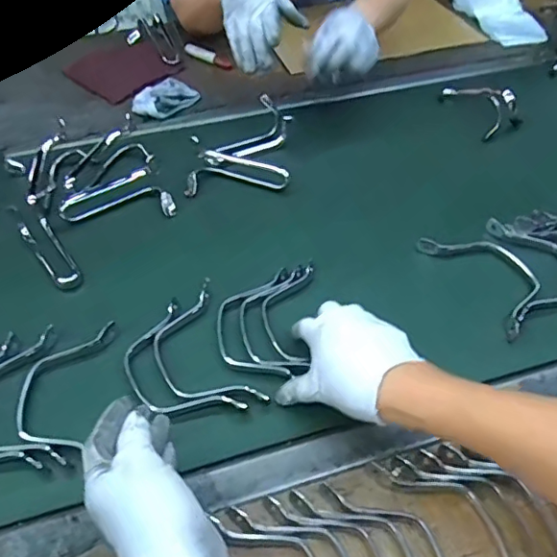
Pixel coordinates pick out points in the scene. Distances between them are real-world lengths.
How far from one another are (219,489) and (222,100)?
0.597 m

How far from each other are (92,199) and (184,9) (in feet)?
1.457

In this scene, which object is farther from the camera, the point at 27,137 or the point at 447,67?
the point at 447,67

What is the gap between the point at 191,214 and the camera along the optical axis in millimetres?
659

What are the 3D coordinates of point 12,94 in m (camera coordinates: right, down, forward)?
(-0.410, -0.283, 0.862)

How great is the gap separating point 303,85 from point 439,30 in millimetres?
373

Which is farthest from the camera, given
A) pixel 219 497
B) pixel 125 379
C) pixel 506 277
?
pixel 506 277

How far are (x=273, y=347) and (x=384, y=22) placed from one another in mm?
591

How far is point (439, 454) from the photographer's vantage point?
0.452 metres

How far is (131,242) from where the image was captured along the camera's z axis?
24.74 inches

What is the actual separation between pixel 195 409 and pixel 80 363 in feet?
0.416

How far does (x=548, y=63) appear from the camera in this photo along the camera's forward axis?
2.941ft

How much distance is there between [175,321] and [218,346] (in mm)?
54

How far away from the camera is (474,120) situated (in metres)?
0.776

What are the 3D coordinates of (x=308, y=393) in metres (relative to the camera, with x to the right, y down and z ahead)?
(0.025, 0.094, 0.458)

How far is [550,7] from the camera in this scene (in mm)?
1059

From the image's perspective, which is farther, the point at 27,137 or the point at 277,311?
the point at 27,137

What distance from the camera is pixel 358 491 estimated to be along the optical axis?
44.4 cm

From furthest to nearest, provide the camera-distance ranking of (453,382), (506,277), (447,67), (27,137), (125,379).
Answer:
(447,67)
(27,137)
(506,277)
(125,379)
(453,382)

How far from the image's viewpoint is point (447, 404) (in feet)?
1.246

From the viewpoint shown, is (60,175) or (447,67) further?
(447,67)

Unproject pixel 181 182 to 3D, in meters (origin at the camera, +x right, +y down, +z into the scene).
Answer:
(-0.119, -0.117, 0.689)

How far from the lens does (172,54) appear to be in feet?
3.069
